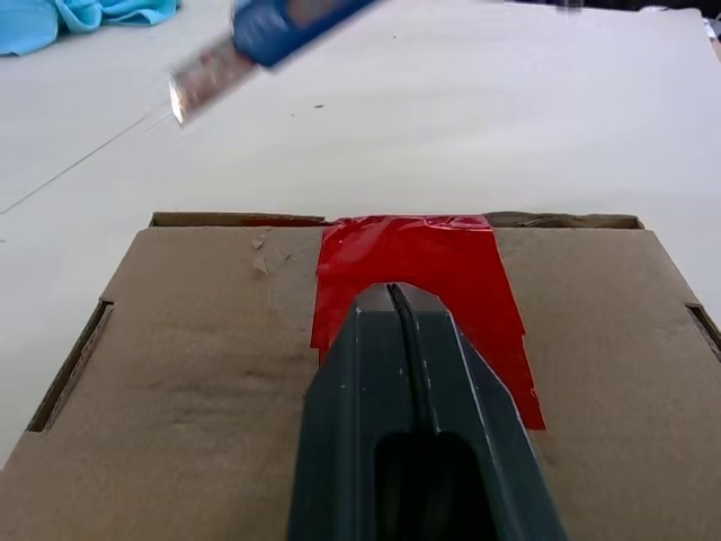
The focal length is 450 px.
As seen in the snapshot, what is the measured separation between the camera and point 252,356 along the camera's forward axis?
0.320ft

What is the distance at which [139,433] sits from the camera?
0.087 metres

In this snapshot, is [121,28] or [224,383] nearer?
[224,383]

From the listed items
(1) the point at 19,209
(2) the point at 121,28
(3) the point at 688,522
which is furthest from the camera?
(2) the point at 121,28

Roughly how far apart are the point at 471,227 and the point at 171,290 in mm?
81

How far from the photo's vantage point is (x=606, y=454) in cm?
8.2

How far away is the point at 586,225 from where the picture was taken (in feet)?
0.428

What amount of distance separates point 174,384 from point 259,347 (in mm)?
19

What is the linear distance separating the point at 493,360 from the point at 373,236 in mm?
46

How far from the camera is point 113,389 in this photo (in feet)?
0.305

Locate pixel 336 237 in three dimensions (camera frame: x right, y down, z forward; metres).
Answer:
(-0.006, -0.010, 0.122)

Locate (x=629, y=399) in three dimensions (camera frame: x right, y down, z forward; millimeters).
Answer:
(55, 26, 90)

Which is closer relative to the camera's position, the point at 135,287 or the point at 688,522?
the point at 688,522

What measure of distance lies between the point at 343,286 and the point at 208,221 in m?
0.056

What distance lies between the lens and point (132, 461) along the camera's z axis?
83mm

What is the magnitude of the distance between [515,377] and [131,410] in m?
0.079

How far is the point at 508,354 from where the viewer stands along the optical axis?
0.312 feet

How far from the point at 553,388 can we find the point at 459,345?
33mm

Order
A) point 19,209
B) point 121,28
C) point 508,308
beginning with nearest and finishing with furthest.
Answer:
point 508,308
point 19,209
point 121,28

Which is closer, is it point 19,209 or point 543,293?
point 543,293

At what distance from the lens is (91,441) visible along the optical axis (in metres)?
0.085

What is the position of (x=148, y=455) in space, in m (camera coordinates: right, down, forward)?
(-0.040, 0.035, 0.084)

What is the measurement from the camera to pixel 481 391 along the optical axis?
6.6cm
